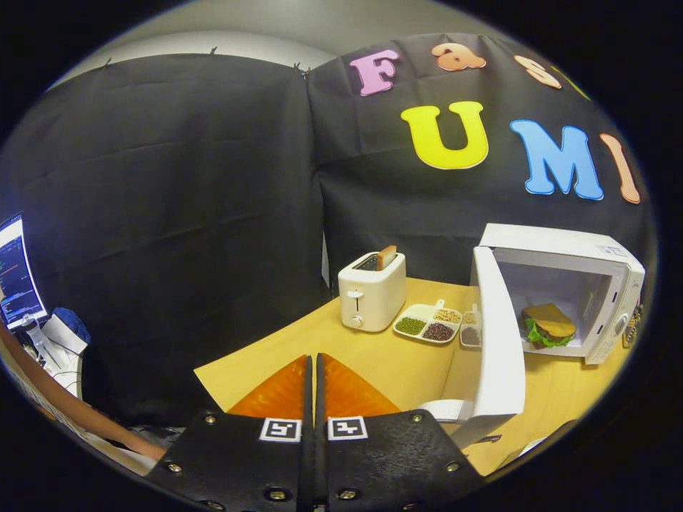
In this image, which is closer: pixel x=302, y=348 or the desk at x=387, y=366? the desk at x=387, y=366
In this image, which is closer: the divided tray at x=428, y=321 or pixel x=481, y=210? the divided tray at x=428, y=321
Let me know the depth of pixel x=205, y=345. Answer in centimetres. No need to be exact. 67 cm
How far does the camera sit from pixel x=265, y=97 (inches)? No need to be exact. 29 in
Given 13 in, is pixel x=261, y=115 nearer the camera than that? no
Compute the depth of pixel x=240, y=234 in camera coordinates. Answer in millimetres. 758 mm
